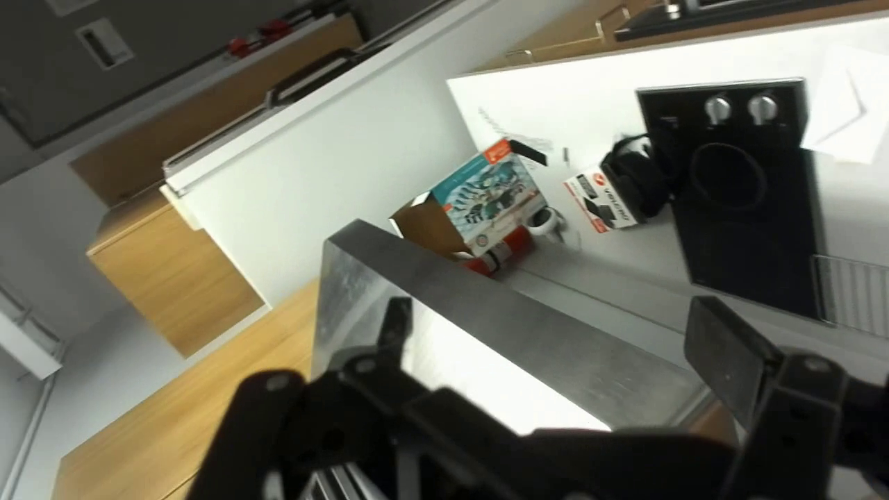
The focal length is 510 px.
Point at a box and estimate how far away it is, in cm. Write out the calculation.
Location: (458, 219)
Endpoints: (455, 171), (502, 238)
Apparent size = √((502 - 455)² + (238 - 171)²) = 82 px
Actual size ≈ 26.7 cm
Depth = focal length · actual size / apparent size = 510 · 26.7 / 82 = 166.1 cm
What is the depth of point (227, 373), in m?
1.301
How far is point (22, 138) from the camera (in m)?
3.477
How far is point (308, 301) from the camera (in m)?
1.483
